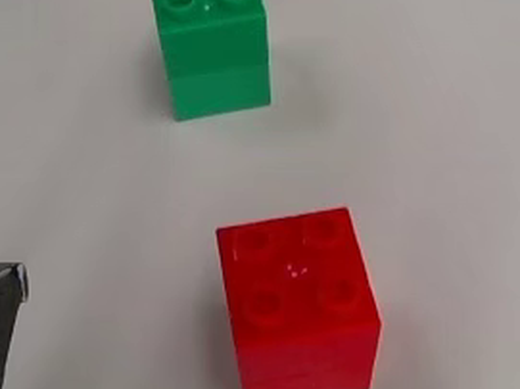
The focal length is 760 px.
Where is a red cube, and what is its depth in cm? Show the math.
Pixel: (302, 309)
Edges: (231, 320), (373, 296)
Size in the image = sqrt((373 - 231)^2 + (320 - 296)^2) = 144 px
Actual size: about 2.8 cm
Distance from the camera = focal length * actual size / size in the image = 760 * 2.8 / 144 = 14.8 cm
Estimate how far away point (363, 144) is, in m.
0.224
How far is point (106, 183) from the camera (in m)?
0.218
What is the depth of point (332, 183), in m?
0.215
